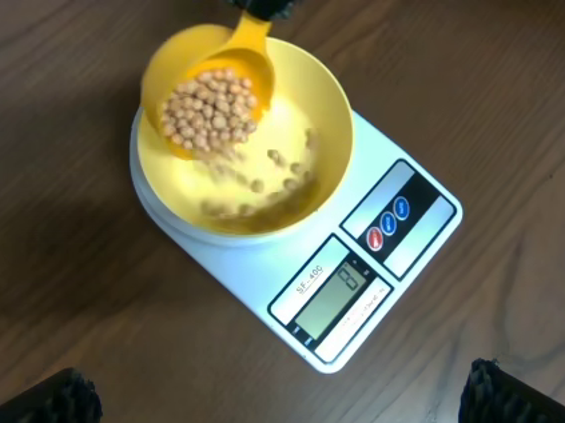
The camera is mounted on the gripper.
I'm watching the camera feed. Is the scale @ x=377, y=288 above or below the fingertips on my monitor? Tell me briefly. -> In the photo, the scale @ x=377, y=288 is above the fingertips.
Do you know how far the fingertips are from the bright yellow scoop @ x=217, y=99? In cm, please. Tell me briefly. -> Estimated at 15.9 centimeters.
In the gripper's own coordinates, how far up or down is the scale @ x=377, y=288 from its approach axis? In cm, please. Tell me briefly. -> Shift 8.3 centimeters down.
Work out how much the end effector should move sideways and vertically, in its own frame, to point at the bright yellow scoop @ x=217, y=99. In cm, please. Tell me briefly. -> You'd move 3.1 centimeters to the left and 4.1 centimeters up.
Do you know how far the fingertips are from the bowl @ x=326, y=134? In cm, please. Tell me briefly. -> Estimated at 20.4 centimeters.
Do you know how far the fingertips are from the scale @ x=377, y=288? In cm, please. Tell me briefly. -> Estimated at 20.4 centimeters.
